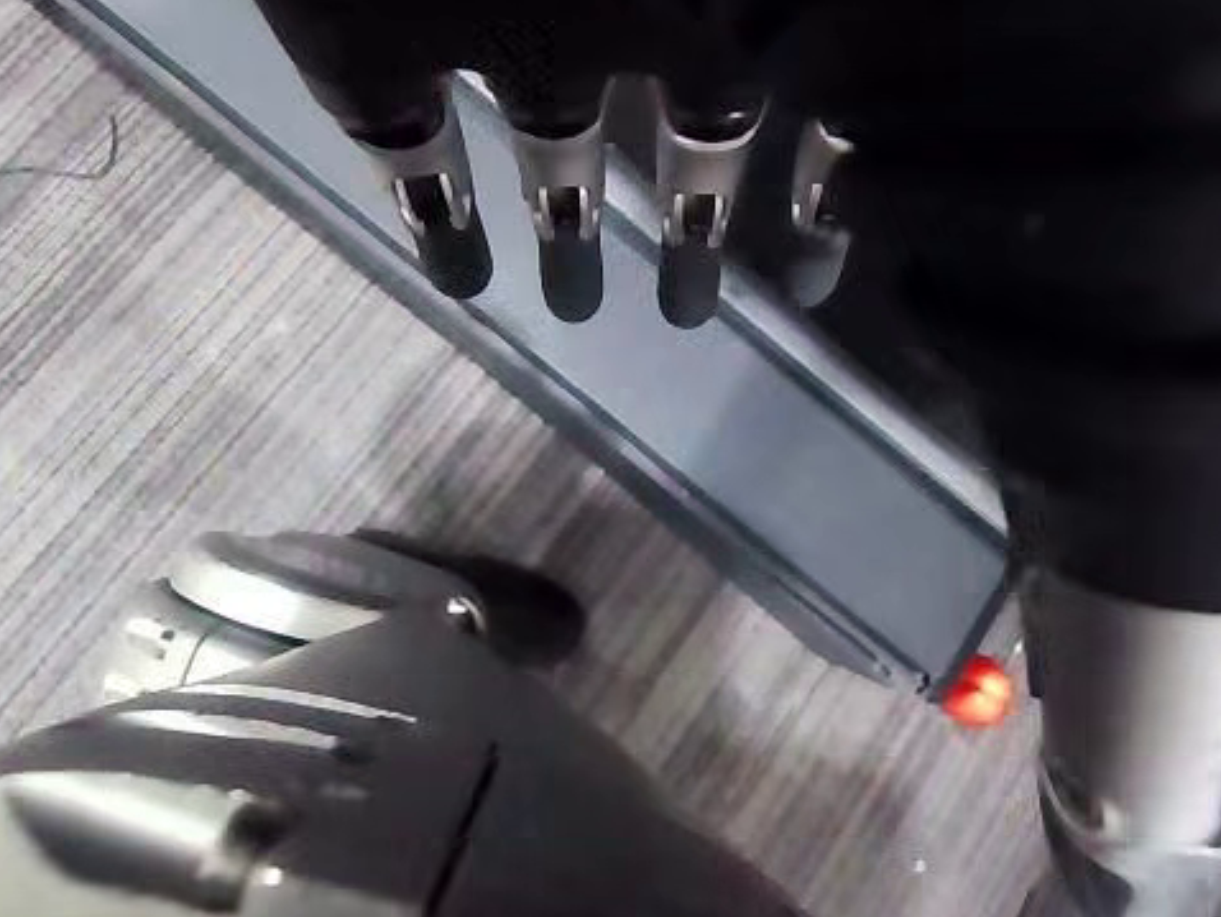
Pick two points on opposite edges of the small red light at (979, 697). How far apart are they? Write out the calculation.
Physical size ≈ 5.2 cm
Endpoints: (962, 723), (1001, 666)
Size in the image = √((1001 - 962)² + (723 - 666)²) = 69 px
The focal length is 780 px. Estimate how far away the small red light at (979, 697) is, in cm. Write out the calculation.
Distance from the camera = focal length × physical size / size in the image = 780 × 5.2 / 69 = 58.8 cm
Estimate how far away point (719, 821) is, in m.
0.616
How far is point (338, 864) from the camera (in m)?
0.130
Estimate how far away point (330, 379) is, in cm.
56.8
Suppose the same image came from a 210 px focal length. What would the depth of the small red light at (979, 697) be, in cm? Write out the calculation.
Distance from the camera = focal length × physical size / size in the image = 210 × 5.2 / 69 = 15.8 cm
